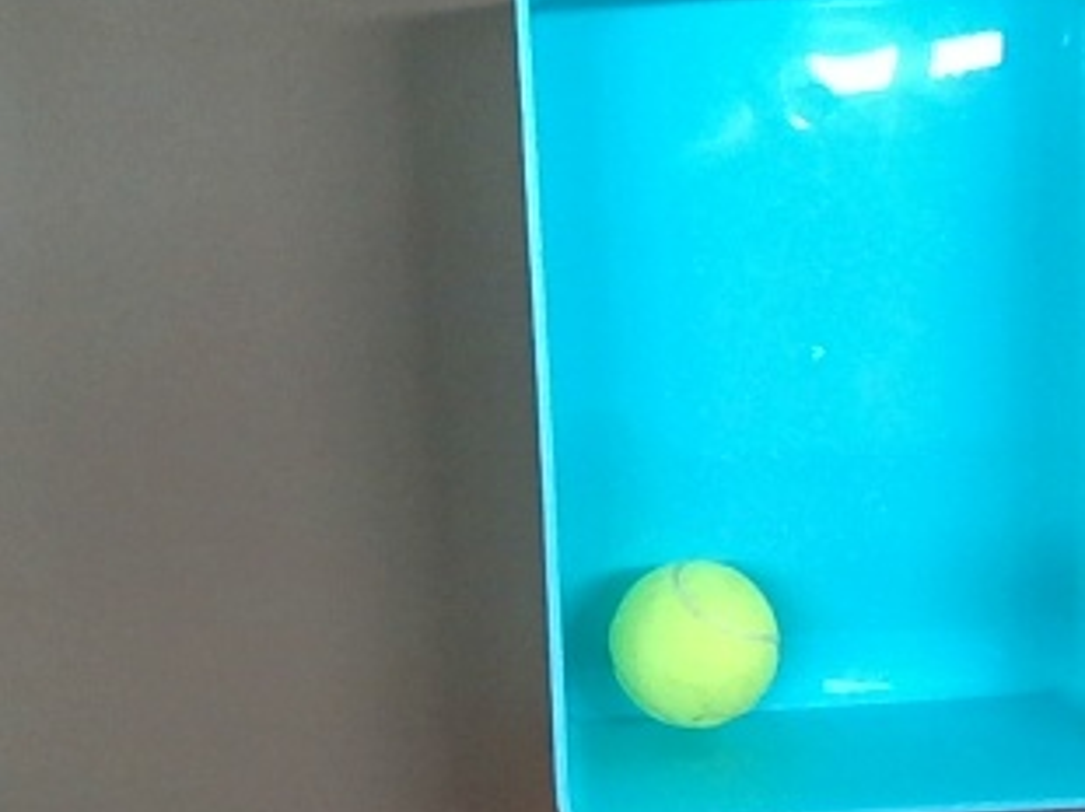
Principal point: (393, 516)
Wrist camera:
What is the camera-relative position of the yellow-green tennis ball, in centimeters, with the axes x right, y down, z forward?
(11.3, 4.4, 51.7)
